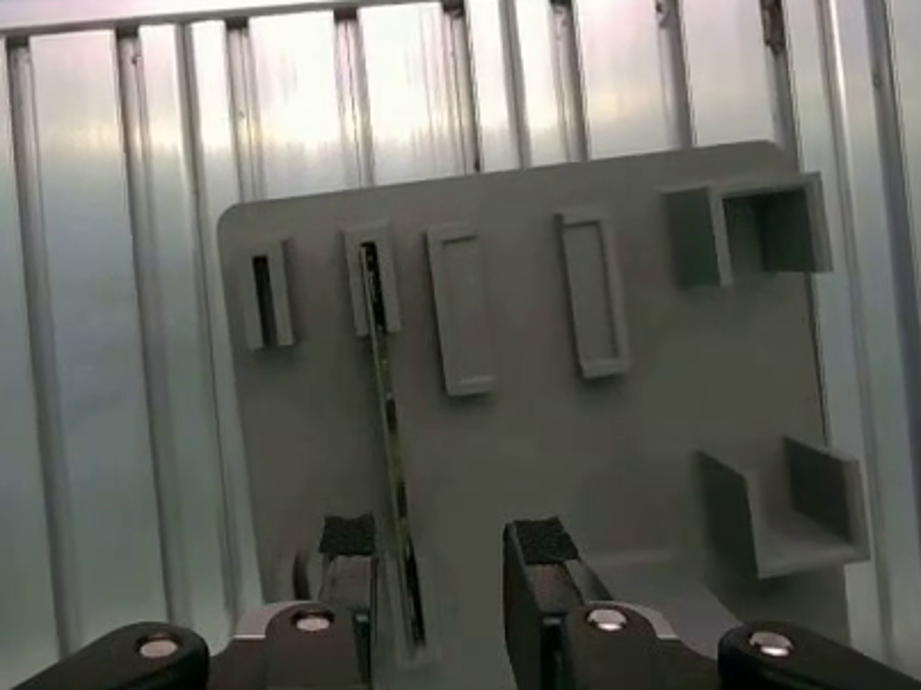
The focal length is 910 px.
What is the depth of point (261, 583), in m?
0.32
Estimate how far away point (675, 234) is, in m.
0.32
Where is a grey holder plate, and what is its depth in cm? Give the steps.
Pixel: (579, 375)
Opposite edges: (253, 490), (822, 415)
Apparent size = sqrt((822 - 253)**2 + (490 - 415)**2) = 574 px
Real size ~ 20.6 cm
Distance from the camera = focal length * real size / apparent size = 910 * 20.6 / 574 = 32.7 cm
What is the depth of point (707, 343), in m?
0.33
